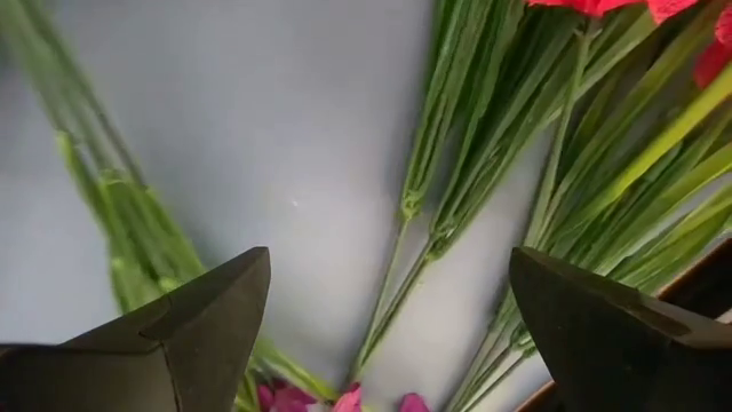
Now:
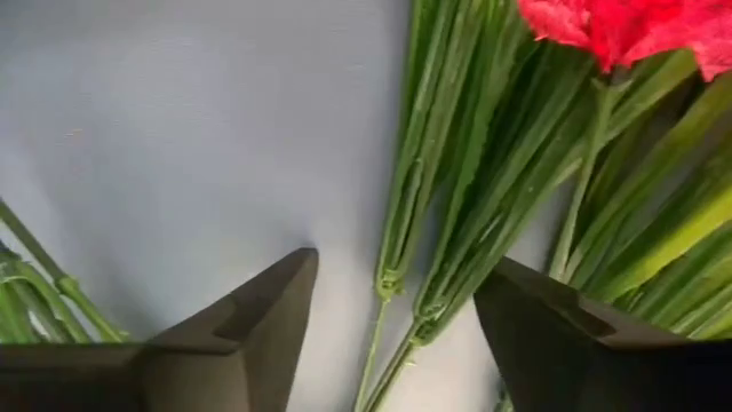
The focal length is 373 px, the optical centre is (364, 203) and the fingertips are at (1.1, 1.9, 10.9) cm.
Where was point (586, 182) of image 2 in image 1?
[567, 122]
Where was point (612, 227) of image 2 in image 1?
[594, 159]
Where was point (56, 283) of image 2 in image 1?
[143, 192]
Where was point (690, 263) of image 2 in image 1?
[651, 184]
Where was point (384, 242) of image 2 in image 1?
[409, 167]
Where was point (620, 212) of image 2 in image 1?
[601, 146]
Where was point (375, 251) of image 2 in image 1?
[401, 176]
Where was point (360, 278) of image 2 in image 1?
[386, 201]
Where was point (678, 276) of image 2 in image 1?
[644, 196]
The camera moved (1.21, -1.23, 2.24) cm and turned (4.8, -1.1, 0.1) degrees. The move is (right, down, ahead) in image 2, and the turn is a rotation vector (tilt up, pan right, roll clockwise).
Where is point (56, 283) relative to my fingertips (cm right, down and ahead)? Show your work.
Match in image 1: (143, 192)
Lens distortion: small
Corrected for the turn = (143, 192) rotated by (-4.8, 1.1, -0.1) degrees = (152, 224)
Shift in x = 152 - 56 = 96 px
Pixels from centre = 152 - 364 = -212 px
Depth = (focal length × move right - pixels from centre × move ahead) / shift = (373 × 1.21 - (-212) × 2.24) / 96 = (451.33 - (-474.88)) / 96 = 926.21 / 96 = 9.6 cm
Right of the camera = (x - centre x) × depth / focal length = (56 - 364) × 9.6 / 373 = -7.9 cm
Down from the camera = (y - centre y) × depth / focal length = (283 - 203) × 9.6 / 373 = 2.1 cm
From the fingertips = (right, down, depth) - fingertips = (-7.9, 2.1, 9.6) - (1.1, 1.9, 10.9) = (-9.0, 0.2, -1.3) cm
Between the fingers? no
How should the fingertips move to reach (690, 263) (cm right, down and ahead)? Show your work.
Match in image 1: (651, 184)
Lens distortion: small
Corrected for the turn = (651, 184) rotated by (-4.8, 1.1, -0.1) degrees = (662, 215)
Shift in y = 215 - 263 = -48 px
Pixels from centre = 215 - 203 = 12 px
Depth = (focal length × move down - pixels from centre × move ahead) / shift = (373 × (-1.23) - 12 × 2.24) / (-48) = (-458.79 - 26.88) / (-48) = -485.67 / (-48) = 10.1 cm
Right of the camera ≈ 9.0 cm
Down from the camera ≈ 1.7 cm
From the fingertips = (right, down, depth) - fingertips = (9.0, 1.7, 10.1) - (1.1, 1.9, 10.9) = (7.9, -0.2, -0.8) cm
Between the fingers? no
